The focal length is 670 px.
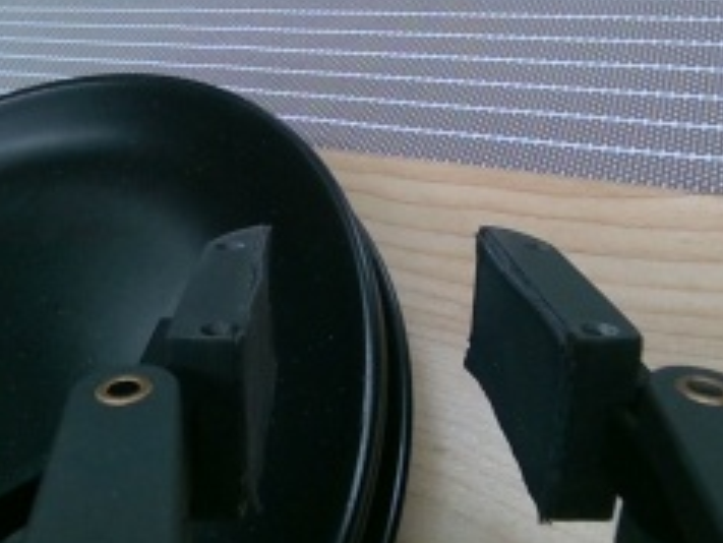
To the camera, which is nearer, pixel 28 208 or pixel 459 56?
pixel 28 208

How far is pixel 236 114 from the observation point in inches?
7.48

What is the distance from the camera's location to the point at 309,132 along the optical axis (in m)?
0.237

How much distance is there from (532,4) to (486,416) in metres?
0.164

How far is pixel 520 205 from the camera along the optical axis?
0.199 m

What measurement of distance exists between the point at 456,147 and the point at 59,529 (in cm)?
18.6

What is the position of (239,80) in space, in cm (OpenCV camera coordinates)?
(-5.0, -7.8, 26.4)

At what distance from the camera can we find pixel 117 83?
0.210m

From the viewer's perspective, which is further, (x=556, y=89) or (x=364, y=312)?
(x=556, y=89)

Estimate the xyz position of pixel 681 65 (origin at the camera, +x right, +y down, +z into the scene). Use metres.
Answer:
(0.102, -0.066, 0.216)

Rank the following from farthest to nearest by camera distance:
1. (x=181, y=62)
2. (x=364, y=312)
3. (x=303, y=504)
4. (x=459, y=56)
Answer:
1. (x=181, y=62)
2. (x=459, y=56)
3. (x=364, y=312)
4. (x=303, y=504)

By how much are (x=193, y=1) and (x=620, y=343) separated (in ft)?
0.962

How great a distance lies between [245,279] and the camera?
8.3cm

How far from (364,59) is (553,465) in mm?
204

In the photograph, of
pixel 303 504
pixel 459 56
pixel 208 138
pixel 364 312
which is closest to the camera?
pixel 303 504

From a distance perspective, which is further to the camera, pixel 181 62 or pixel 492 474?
pixel 181 62

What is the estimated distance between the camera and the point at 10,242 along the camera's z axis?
21.0cm

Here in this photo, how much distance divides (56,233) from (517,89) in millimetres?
160

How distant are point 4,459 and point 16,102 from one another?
0.384ft

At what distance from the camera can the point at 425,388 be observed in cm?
17.3

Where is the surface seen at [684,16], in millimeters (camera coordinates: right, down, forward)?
(110, -87, 229)

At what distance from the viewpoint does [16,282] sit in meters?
0.202

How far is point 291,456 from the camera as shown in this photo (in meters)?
0.135
